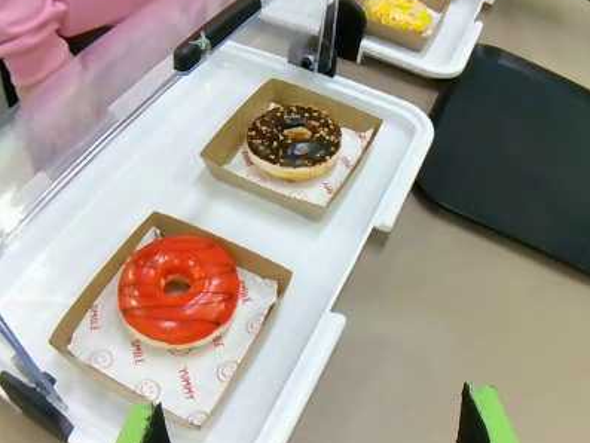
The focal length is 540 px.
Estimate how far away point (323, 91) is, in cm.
57.0
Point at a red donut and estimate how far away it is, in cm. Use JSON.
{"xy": [180, 283], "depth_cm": 40.0}
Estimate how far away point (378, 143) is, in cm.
54.7
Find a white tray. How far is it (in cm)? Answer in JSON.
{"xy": [150, 170], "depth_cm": 50.5}
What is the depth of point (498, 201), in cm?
52.4
